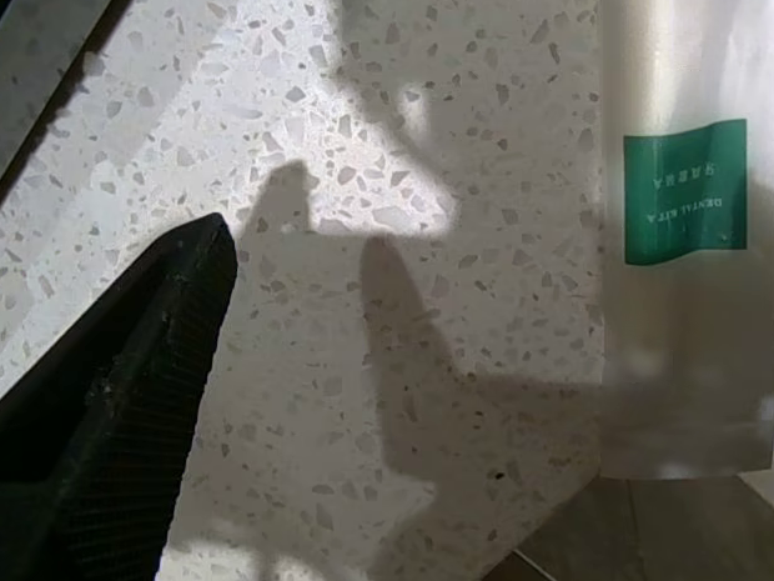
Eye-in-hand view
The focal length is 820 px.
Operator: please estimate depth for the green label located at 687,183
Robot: approx. 0.169 m
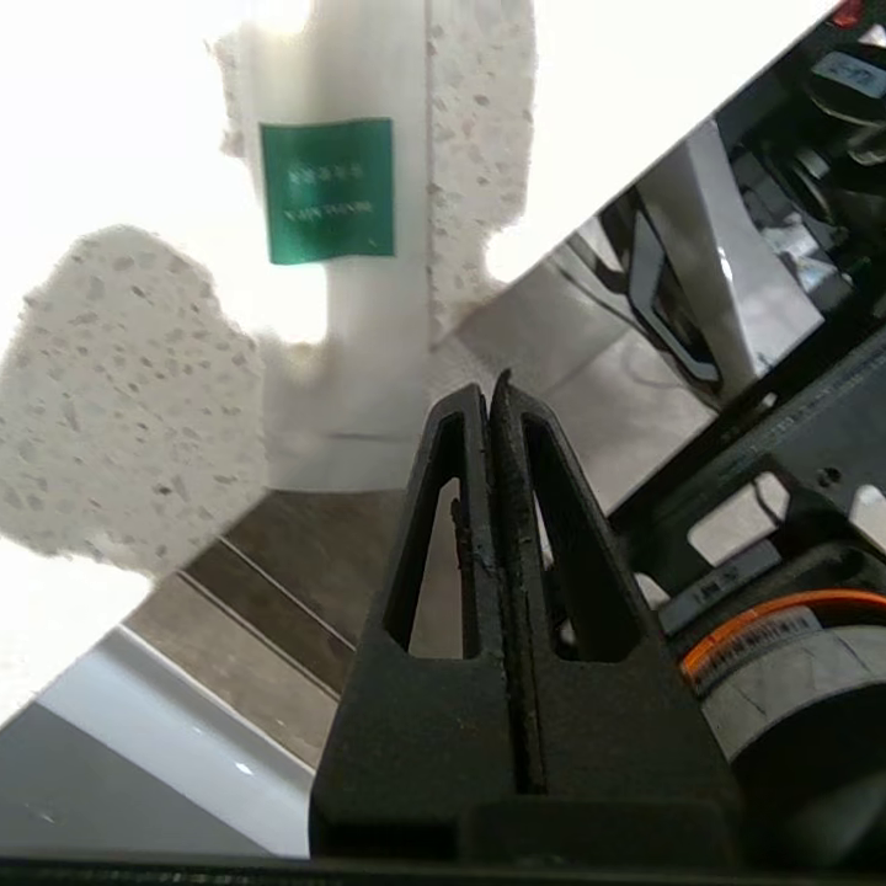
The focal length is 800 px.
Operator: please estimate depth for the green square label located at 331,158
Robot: approx. 0.161 m
